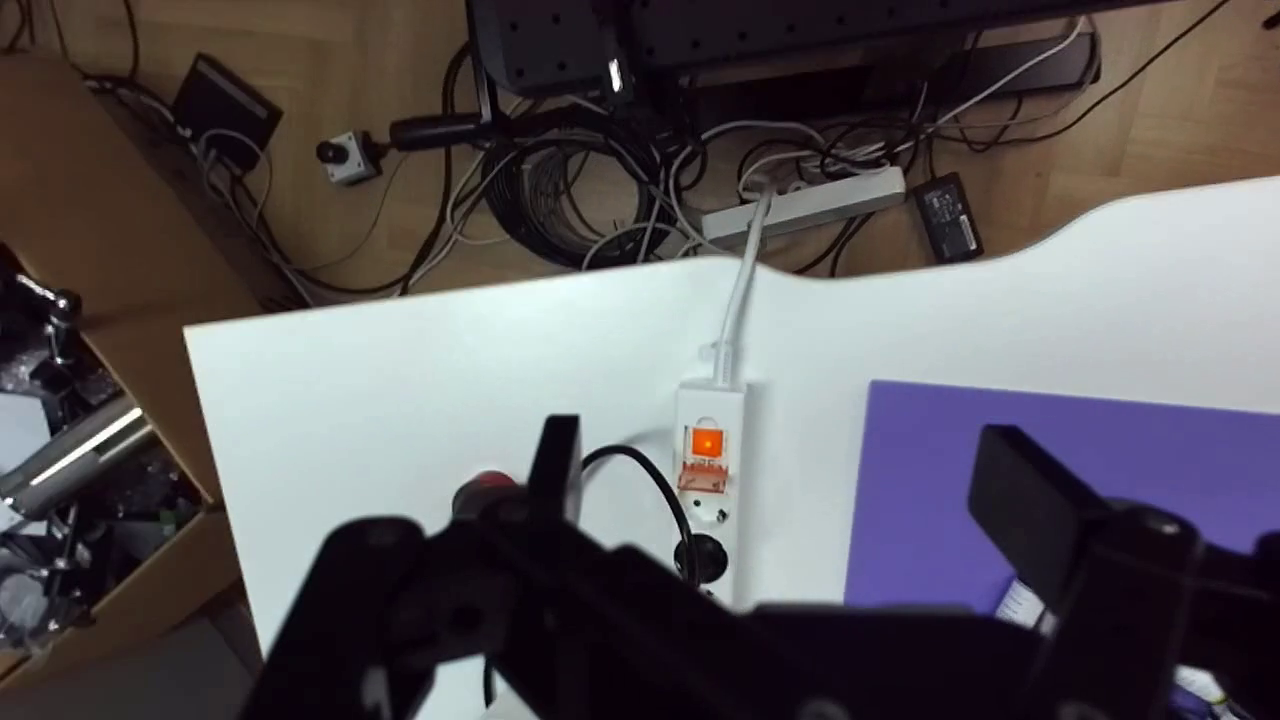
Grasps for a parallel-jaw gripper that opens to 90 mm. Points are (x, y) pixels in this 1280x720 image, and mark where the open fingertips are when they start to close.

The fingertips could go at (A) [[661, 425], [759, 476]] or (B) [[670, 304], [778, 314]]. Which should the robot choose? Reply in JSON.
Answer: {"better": "A", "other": "off_balance"}

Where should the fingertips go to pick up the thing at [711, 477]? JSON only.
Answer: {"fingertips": [[666, 425], [758, 432]]}

